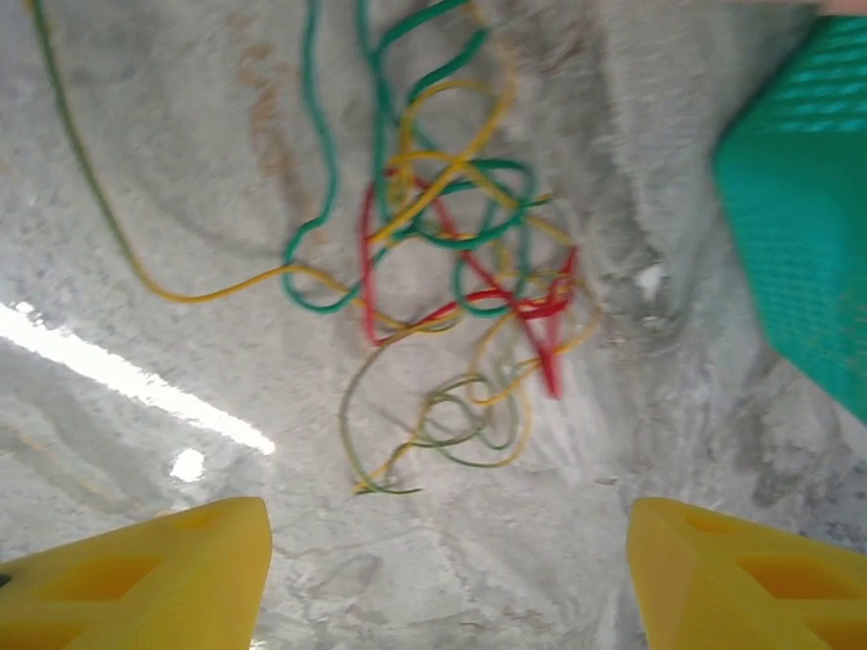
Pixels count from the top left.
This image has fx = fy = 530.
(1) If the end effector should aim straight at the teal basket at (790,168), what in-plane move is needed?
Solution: 145 mm right, 36 mm up
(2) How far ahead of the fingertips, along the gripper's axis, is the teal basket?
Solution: 162 mm
